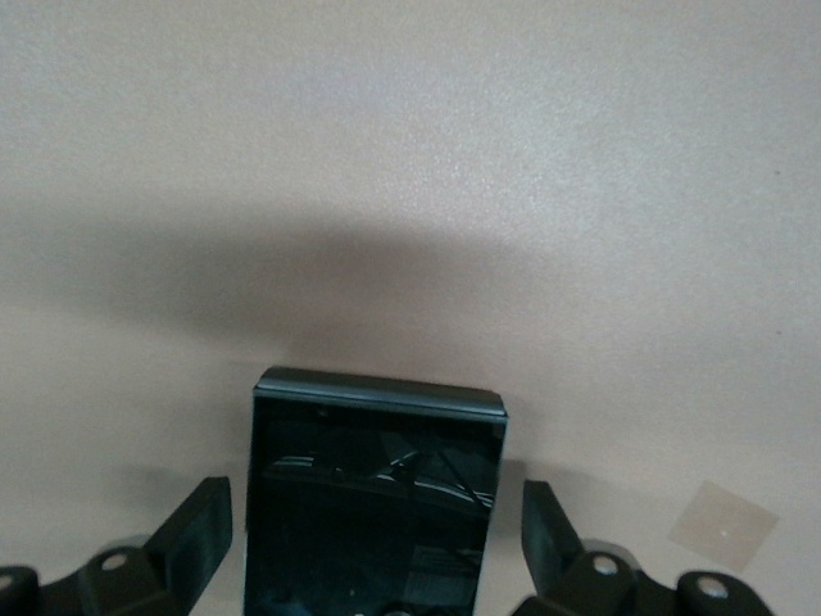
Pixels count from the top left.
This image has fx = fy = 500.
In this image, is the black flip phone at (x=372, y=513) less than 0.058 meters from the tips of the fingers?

yes

